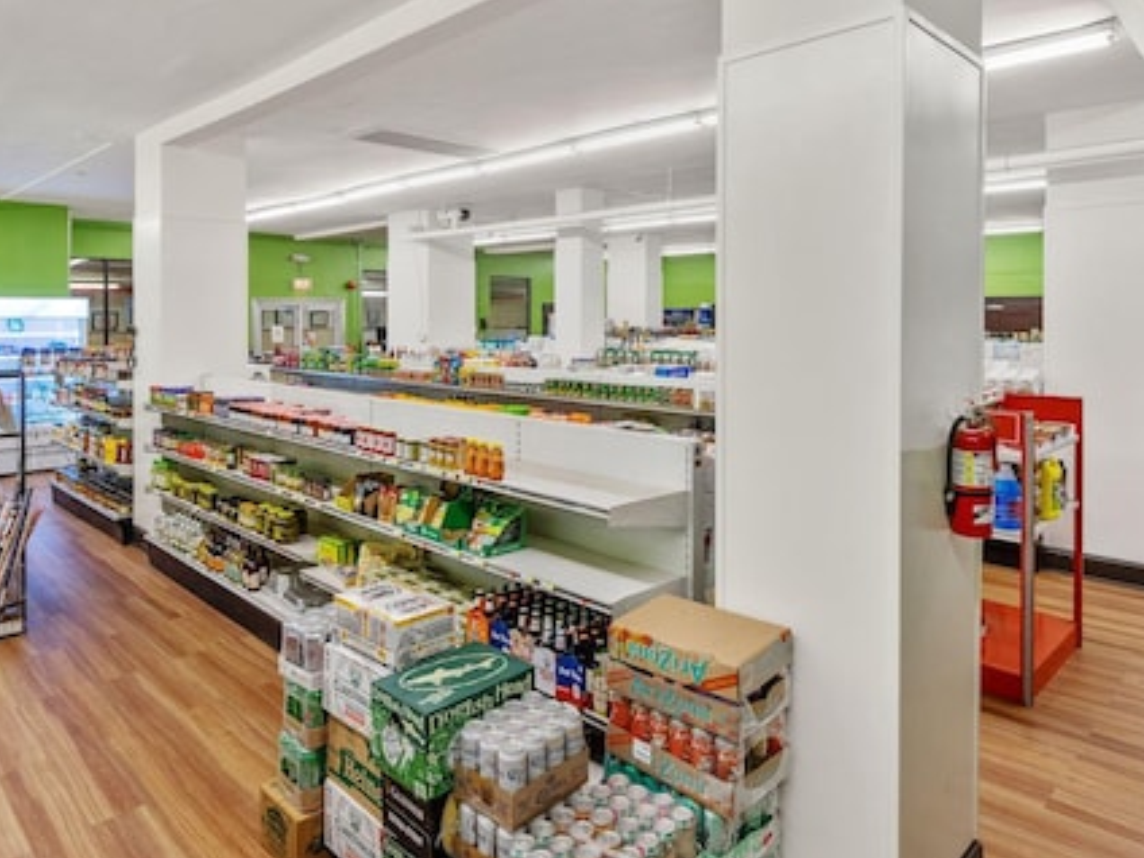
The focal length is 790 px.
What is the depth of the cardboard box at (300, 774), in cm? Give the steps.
Edge pixels: (283, 729), (317, 810)
Physical span ≈ 30.0 cm
Span in the image = √((317 - 283)² + (810 - 729)²) = 88 px
Depth = focal length × physical span / span in the image = 790 × 30.0 / 88 = 269.3 cm
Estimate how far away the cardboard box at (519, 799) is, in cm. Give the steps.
Edge pixels: (455, 794), (588, 777)
Physical span ≈ 35.1 cm
Span in the image = √((588 - 455)² + (794 - 777)²) = 134 px
Depth = focal length × physical span / span in the image = 790 × 35.1 / 134 = 206.9 cm
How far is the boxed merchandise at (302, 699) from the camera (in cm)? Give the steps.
Edge pixels: (301, 668), (306, 746)
Physical span ≈ 27.1 cm
Span in the image = √((306 - 301)² + (746 - 668)²) = 78 px
Depth = focal length × physical span / span in the image = 790 × 27.1 / 78 = 274.5 cm
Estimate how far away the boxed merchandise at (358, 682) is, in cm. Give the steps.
Edge pixels: (360, 652), (336, 720)
Physical span ≈ 23.6 cm
Span in the image = √((360 - 336)² + (720 - 652)²) = 72 px
Depth = focal length × physical span / span in the image = 790 × 23.6 / 72 = 258.9 cm
